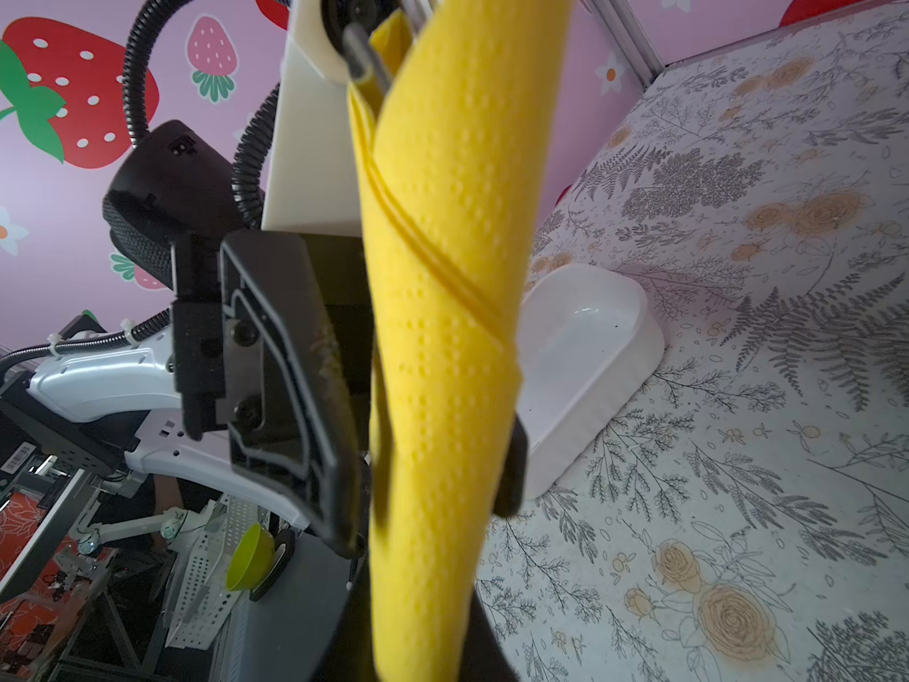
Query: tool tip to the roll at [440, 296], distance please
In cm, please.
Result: Looks like 7.3 cm.
